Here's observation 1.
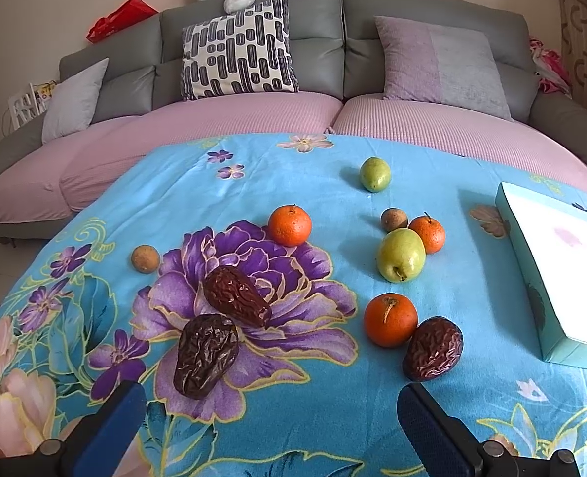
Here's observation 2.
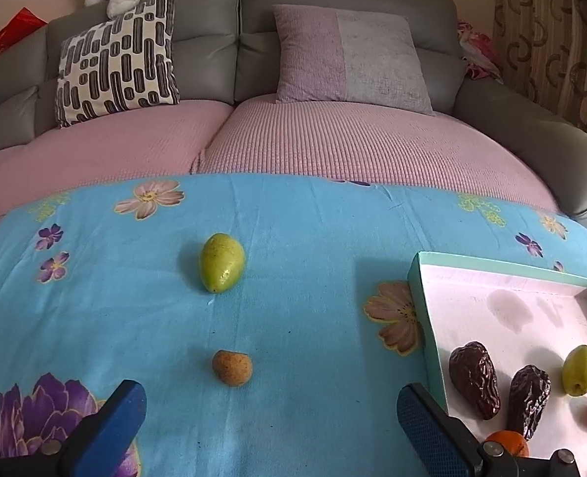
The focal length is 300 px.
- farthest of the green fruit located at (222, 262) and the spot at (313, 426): the green fruit located at (222, 262)
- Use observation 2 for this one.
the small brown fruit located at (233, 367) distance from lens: 160 mm
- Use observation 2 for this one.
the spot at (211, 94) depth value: 816 mm
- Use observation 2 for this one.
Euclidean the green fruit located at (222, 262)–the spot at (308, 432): 134 mm
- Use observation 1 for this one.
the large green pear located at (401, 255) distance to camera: 210 mm
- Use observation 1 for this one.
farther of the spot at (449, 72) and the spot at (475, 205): the spot at (449, 72)
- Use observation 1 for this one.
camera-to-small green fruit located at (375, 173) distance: 328 mm
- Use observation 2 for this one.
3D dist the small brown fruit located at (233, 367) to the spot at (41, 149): 761 mm
